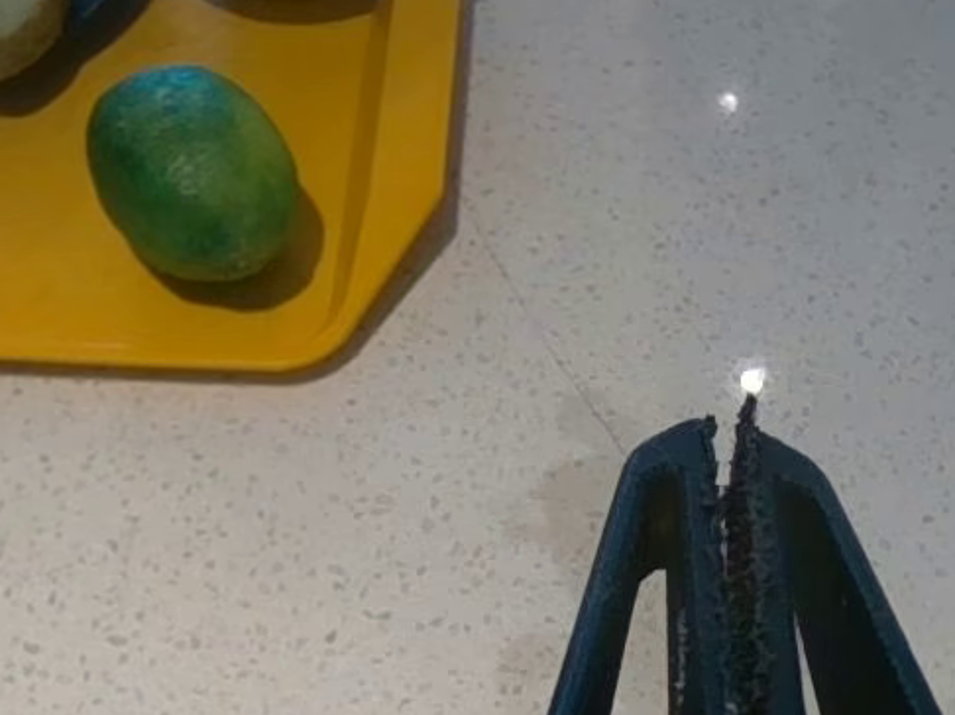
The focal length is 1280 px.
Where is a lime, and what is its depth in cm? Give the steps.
Location: (183, 142)
Endpoints: (129, 77), (257, 270)
Size in the image = √((257 − 129)² + (270 − 77)²) = 232 px
Actual size ≈ 7.0 cm
Depth = focal length × actual size ÷ size in the image = 1280 × 7.0 ÷ 232 = 38.6 cm
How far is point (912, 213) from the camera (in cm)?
46.4
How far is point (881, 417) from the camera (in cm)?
41.7
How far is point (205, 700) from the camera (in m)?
0.360
